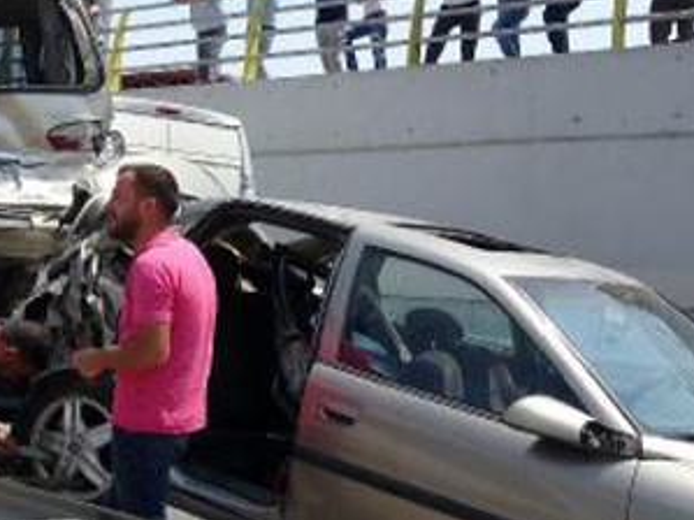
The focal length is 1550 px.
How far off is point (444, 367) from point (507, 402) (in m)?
0.30

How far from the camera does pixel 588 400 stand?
16.0 feet

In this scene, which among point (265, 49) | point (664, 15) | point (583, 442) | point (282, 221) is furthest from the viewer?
point (265, 49)

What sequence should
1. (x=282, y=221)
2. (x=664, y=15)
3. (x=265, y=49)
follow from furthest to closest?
(x=265, y=49), (x=664, y=15), (x=282, y=221)

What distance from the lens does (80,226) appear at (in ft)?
22.6

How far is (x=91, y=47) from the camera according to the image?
317 inches

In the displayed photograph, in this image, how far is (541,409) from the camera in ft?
15.5

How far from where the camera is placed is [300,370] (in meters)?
6.11

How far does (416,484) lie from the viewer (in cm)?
505

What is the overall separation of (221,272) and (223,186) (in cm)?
503

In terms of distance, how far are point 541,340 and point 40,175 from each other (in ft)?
10.9

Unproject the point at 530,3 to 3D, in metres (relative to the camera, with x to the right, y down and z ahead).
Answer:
(1.66, -2.34, 14.37)

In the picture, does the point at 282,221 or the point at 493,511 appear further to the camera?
the point at 282,221

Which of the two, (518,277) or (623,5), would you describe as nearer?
(518,277)

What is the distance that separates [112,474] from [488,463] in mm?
1408

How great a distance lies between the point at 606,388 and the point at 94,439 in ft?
6.95

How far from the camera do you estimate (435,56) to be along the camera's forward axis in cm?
1539

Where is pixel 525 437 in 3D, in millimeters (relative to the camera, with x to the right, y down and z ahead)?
(547, 547, 4864)

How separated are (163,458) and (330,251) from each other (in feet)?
4.41

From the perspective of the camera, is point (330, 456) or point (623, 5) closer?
point (330, 456)

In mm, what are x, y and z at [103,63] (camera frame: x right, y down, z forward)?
(-1285, -1038, 8133)

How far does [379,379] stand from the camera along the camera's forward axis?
17.4 feet

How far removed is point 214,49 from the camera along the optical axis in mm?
18105
